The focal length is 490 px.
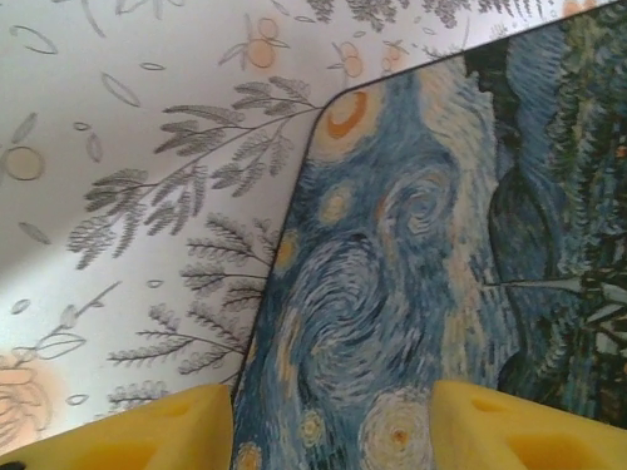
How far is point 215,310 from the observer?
0.536ft

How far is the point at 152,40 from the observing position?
0.153 m

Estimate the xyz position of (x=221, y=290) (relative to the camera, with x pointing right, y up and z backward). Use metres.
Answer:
(-0.031, -0.018, -0.165)

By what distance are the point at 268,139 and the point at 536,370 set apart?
11.8 cm

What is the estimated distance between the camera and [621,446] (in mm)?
65

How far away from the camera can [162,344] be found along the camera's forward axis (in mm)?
151

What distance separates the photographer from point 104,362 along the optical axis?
141 mm

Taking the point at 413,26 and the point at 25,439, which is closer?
the point at 25,439

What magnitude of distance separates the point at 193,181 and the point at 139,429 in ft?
0.326

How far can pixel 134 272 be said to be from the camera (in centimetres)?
14.7

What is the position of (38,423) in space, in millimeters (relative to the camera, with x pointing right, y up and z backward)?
(-72, -49, -129)

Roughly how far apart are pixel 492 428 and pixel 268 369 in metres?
0.099

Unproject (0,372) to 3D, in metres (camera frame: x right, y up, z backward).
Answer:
(-0.079, -0.035, -0.125)

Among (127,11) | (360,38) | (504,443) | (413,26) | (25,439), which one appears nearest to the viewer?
(504,443)

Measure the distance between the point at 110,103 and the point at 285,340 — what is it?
9.0 centimetres

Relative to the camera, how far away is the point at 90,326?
0.139m

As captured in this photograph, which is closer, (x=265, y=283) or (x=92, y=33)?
(x=92, y=33)

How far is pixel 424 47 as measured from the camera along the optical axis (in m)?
0.242

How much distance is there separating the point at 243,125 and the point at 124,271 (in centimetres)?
6.5

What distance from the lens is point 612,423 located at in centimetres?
9.3

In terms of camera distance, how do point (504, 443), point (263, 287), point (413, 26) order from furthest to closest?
point (413, 26)
point (263, 287)
point (504, 443)

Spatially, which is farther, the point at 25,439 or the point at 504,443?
the point at 25,439

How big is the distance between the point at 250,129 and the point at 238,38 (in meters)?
0.033
